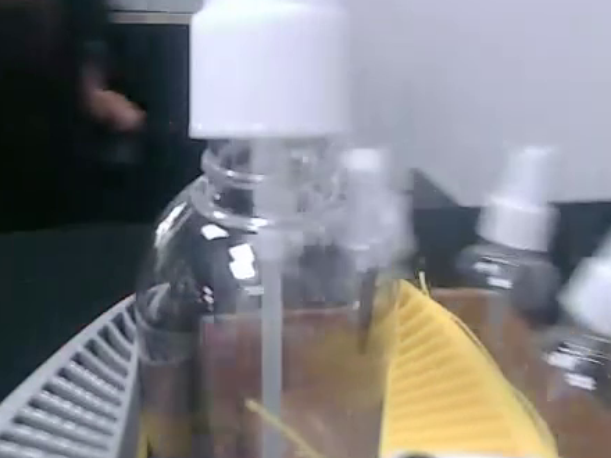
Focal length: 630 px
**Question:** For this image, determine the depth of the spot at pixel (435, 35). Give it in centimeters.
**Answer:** About 122.9 centimetres.

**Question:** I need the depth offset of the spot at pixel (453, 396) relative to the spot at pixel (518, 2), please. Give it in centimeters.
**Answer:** About -93.0 centimetres.

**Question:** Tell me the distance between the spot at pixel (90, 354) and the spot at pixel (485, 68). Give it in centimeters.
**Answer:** About 111.9 centimetres.

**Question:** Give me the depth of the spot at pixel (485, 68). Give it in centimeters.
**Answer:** About 111.9 centimetres.

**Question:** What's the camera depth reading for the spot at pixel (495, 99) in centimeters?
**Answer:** About 111.3 centimetres.

